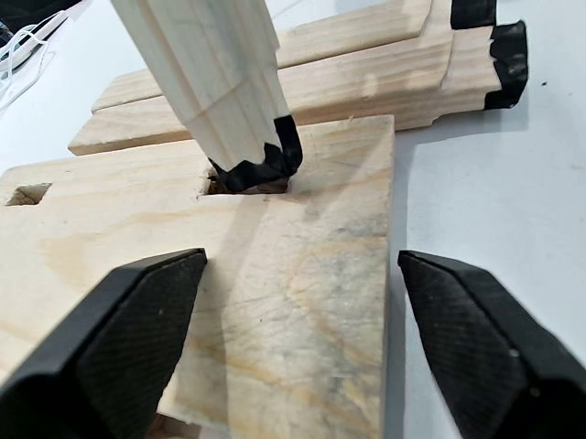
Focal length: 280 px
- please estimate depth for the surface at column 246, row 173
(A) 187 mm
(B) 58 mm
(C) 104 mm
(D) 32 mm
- (C) 104 mm
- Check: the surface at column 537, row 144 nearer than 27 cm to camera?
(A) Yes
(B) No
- (A) Yes
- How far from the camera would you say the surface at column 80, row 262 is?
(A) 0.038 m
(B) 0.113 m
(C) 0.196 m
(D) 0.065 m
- (B) 0.113 m
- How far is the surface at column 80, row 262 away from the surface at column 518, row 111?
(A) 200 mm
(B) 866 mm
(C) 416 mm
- (A) 200 mm
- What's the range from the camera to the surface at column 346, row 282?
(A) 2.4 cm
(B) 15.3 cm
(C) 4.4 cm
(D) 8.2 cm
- (D) 8.2 cm
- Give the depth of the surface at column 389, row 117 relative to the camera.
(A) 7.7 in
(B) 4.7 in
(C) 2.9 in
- (B) 4.7 in
